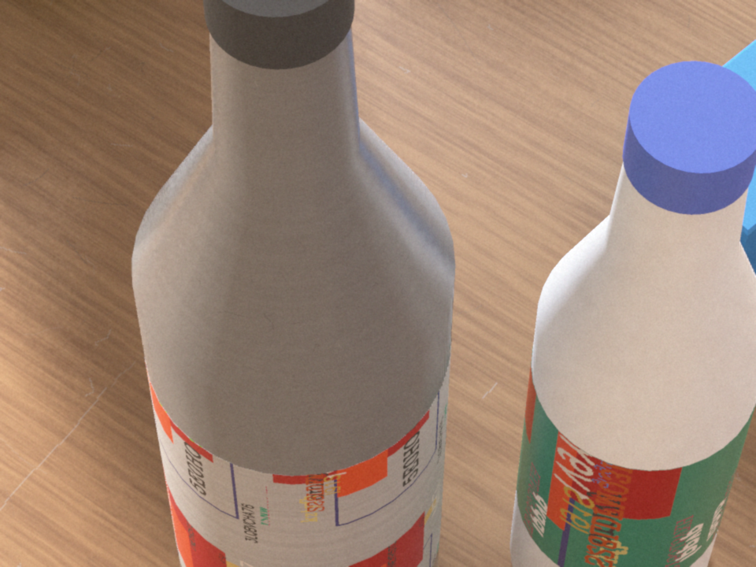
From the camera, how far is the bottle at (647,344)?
22.6 in

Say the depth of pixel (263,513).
23.3 in

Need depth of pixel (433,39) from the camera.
32.4 in

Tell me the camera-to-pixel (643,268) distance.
21.9 in

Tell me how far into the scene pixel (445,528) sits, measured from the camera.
28.7 in

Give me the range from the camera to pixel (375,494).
23.3 in

